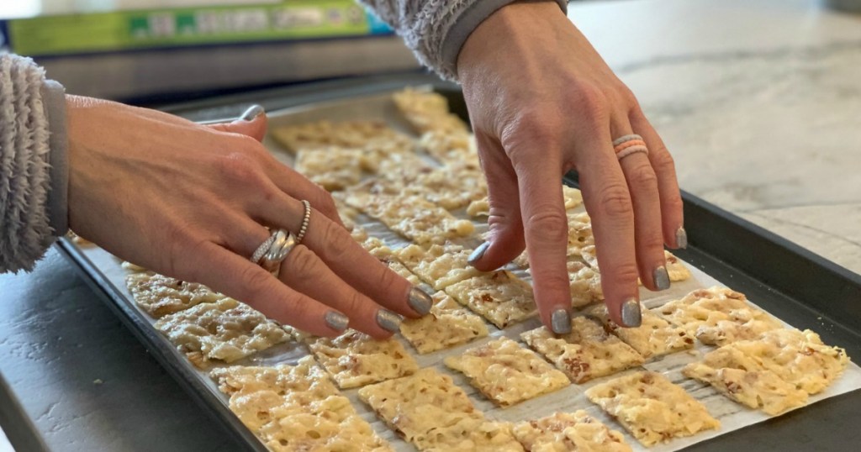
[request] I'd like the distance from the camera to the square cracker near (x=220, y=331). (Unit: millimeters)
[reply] Its depth is about 635 millimeters.
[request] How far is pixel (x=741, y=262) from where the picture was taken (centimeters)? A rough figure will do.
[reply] It's roughly 70 centimeters from the lens.
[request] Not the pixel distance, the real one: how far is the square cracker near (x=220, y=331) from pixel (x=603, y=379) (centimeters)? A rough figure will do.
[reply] approx 16 centimeters
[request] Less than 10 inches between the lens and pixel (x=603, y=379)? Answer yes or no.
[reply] no
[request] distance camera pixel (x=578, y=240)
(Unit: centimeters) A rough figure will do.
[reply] Around 72 centimeters.
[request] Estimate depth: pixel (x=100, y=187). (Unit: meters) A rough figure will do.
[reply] 0.58 meters or so.
